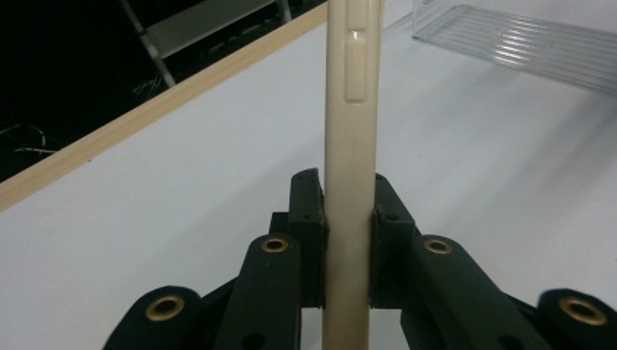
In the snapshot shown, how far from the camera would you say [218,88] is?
14.93 inches

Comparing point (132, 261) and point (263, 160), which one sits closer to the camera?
point (132, 261)

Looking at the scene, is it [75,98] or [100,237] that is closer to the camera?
[100,237]

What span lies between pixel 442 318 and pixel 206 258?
0.20 metres

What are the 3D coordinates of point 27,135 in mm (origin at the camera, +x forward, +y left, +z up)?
(1257, 1123, 158)

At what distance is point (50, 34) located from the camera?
1.09 meters

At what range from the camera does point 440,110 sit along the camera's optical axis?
27.6 cm

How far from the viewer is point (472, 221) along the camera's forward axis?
0.21 meters

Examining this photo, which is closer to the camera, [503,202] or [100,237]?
[503,202]

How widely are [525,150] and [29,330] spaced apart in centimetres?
37.9

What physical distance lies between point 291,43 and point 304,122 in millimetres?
163

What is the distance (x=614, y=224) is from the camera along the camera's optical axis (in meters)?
0.19

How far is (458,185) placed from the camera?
0.23 metres

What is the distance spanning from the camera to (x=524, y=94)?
268mm

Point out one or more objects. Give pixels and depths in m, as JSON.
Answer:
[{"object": "case", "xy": [351, 132], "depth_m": 0.077}]

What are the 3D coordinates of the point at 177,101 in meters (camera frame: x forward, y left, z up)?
(0.400, 0.165, 0.092)

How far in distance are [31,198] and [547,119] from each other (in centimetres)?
48.2

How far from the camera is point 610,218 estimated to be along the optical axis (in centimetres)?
18.9
